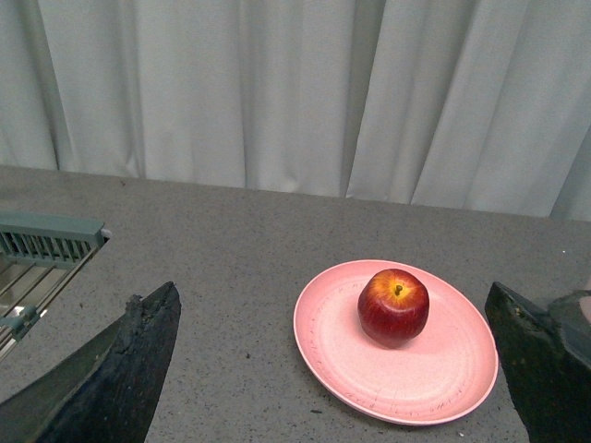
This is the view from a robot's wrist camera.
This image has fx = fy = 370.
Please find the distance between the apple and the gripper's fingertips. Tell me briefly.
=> About 311 mm from the apple.
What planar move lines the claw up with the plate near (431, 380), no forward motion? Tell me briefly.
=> Adjust 137 mm right and 272 mm down.
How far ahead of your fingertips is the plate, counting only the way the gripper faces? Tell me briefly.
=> 179 mm forward.
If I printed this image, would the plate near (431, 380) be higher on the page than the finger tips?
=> No.
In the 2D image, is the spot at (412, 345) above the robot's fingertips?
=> No.
